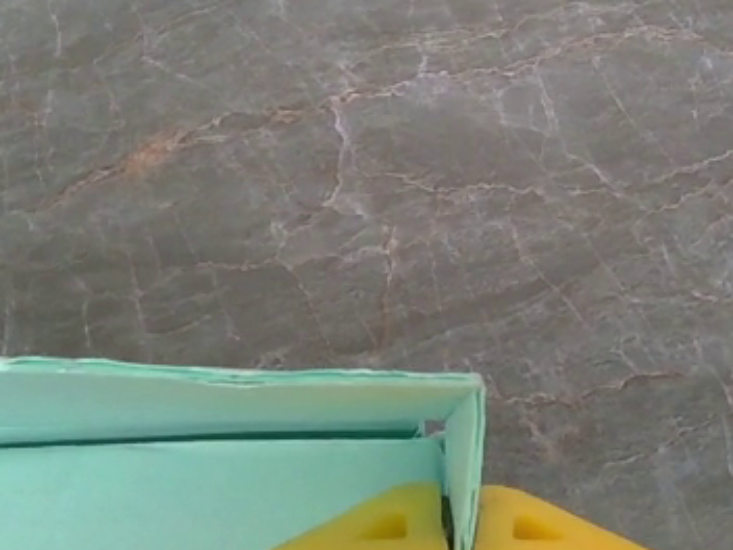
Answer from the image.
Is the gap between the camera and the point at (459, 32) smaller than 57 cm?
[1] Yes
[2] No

[1] Yes

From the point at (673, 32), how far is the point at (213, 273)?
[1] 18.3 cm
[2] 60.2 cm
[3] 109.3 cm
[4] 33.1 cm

[1] 18.3 cm

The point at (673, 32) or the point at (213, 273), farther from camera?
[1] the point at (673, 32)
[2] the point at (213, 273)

[1] the point at (673, 32)

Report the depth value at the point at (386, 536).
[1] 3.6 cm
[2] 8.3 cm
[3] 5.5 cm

[2] 8.3 cm

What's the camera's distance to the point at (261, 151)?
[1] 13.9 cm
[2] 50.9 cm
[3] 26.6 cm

[3] 26.6 cm

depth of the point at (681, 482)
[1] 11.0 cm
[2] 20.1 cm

[2] 20.1 cm

